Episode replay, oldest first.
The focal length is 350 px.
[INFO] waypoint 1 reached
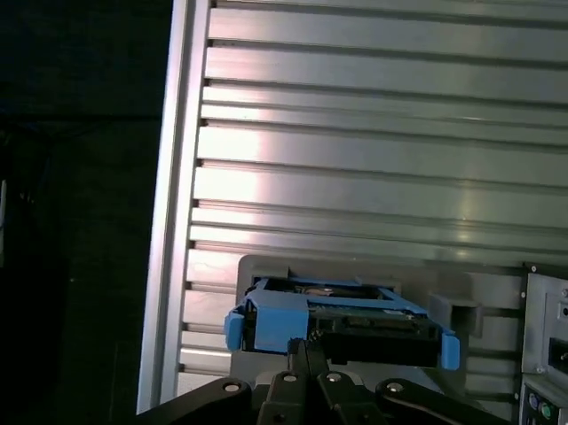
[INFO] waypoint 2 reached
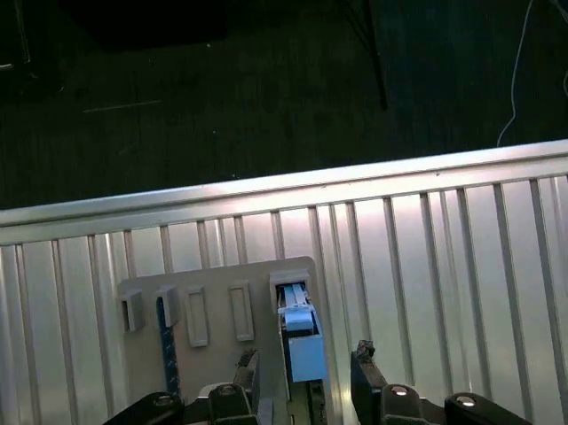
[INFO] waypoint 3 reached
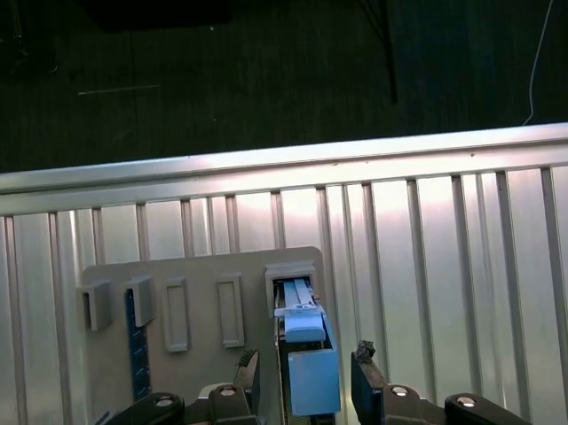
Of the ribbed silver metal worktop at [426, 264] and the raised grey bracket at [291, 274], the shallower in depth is the raised grey bracket.
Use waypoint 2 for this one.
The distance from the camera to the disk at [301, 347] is 202mm.
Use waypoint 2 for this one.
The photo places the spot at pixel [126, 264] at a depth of 343mm.
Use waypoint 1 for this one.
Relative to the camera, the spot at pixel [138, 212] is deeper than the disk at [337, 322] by 988mm.
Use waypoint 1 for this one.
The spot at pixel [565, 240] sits 326mm from the camera.
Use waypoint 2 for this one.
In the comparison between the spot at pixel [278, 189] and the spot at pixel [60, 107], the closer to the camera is the spot at pixel [278, 189].
